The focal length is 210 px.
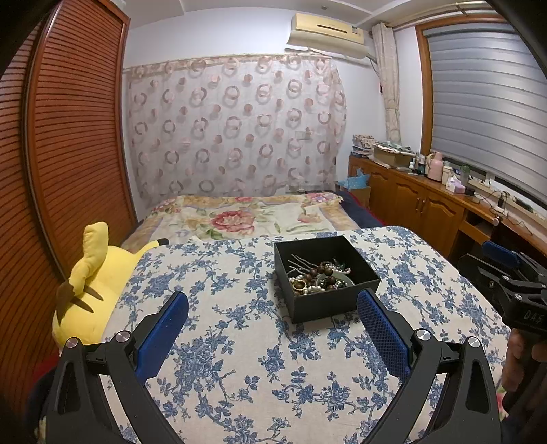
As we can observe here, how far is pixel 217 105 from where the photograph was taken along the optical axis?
1739 mm

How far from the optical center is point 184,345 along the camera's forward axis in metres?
0.228

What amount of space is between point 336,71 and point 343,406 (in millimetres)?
2573

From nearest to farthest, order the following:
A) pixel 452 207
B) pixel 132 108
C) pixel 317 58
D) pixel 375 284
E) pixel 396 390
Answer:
pixel 396 390 → pixel 375 284 → pixel 452 207 → pixel 132 108 → pixel 317 58

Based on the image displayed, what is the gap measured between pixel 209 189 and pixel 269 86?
1250mm

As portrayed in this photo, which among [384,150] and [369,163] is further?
[369,163]

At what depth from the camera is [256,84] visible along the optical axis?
1.705 metres

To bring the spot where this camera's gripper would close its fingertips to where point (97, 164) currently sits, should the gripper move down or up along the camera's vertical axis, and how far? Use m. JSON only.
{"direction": "up", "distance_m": 0.371}

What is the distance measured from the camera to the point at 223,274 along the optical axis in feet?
1.188

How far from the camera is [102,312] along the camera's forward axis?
1.208 ft

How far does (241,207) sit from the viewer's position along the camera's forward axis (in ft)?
4.512

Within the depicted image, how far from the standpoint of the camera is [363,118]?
2031mm

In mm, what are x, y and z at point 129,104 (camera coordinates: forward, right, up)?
(1474, -1476, 1319)

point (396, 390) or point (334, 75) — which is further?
point (334, 75)

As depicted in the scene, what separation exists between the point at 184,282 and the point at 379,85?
110.13 inches

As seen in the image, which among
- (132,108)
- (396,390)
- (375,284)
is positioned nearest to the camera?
(396,390)

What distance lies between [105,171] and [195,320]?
104.0cm

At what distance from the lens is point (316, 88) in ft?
5.898

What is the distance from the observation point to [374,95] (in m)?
1.900

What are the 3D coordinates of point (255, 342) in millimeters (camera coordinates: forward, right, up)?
(242, -22, -140)

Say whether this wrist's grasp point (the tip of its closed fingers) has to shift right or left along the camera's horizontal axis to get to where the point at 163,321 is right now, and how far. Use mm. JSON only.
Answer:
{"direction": "left", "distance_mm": 49}

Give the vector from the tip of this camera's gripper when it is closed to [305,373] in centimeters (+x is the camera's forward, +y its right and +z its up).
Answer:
(7.1, 3.8, -12.8)

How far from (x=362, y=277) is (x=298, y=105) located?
6.859 ft

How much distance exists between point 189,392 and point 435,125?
7.751 feet

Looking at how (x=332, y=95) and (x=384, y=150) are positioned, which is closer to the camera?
(x=384, y=150)

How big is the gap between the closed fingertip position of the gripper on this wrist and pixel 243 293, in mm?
207

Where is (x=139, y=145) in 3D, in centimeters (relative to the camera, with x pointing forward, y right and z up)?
(171.7, -137.5, 89.9)
